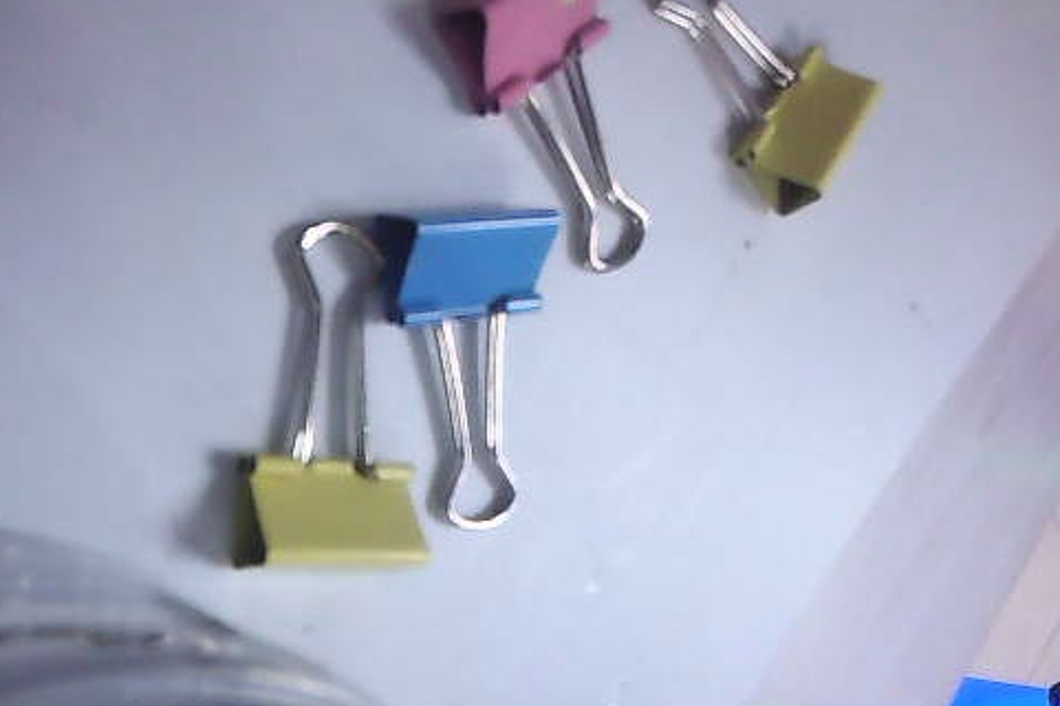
Question: I'm curious how wide the yellow clip near x=792, y=151 is. Reply in plain English.
Answer: The breadth of the yellow clip near x=792, y=151 is about 16 mm.

Question: Depth estimate for the stray teal binder clip near x=457, y=265, please. Reply in plain English.
Answer: The distance between the lens and the stray teal binder clip near x=457, y=265 is 144 mm.

Question: Could you tell me how long the yellow clip near x=792, y=151 is in the real world? Reply in plain English.
Answer: The true length of the yellow clip near x=792, y=151, not its pixel size, is 26 mm.

